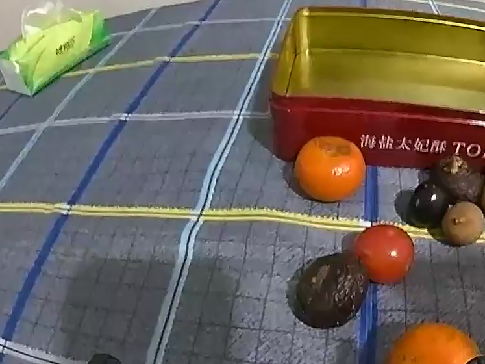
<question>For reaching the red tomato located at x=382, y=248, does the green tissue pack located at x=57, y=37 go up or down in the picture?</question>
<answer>down</answer>
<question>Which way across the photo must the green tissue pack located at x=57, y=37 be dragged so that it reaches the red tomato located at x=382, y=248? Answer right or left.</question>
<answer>right</answer>
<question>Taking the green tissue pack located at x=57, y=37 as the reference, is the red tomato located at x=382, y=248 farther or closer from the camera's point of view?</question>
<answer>closer</answer>
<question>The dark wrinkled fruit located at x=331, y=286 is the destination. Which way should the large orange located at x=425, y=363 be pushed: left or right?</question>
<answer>left</answer>
